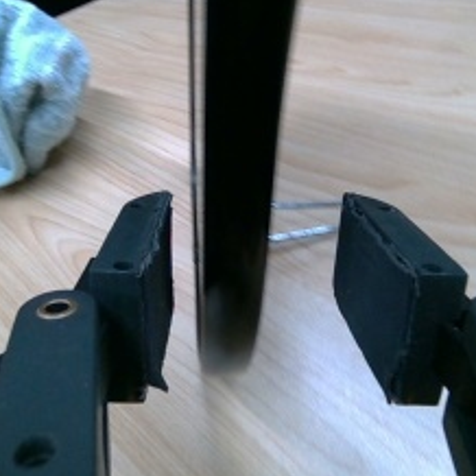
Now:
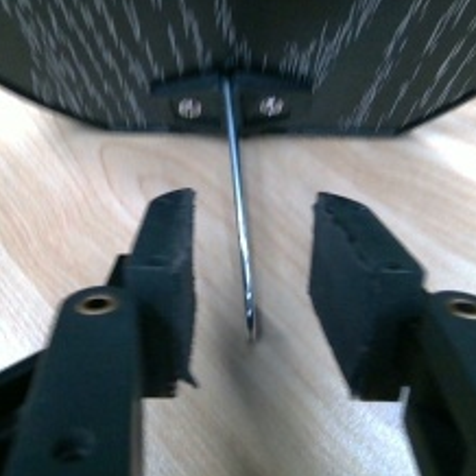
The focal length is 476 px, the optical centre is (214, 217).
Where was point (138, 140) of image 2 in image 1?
hidden
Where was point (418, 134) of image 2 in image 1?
hidden
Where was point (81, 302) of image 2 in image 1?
on the gripper
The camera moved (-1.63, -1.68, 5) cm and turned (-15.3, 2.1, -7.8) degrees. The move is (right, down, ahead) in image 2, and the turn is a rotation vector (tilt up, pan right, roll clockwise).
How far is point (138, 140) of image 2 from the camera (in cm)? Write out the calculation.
Match in image 1: hidden, so can't triangulate
Depth by eye ~ 16.6 cm
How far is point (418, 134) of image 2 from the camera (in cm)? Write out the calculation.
Match in image 1: hidden, so can't triangulate
Depth by eye ~ 16.1 cm
